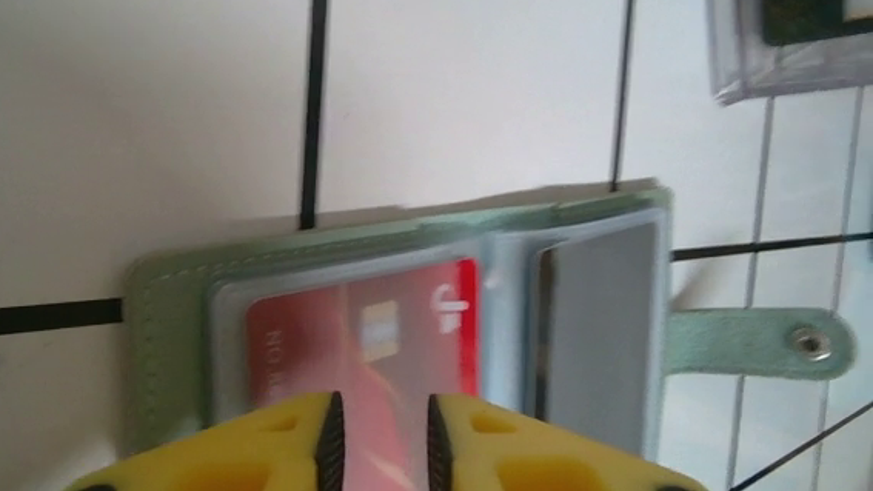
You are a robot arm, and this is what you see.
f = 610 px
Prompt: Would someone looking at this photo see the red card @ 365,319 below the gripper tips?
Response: No

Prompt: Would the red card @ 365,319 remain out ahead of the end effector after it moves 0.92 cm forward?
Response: Yes

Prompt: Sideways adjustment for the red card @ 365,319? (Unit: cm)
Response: Left 0.4 cm

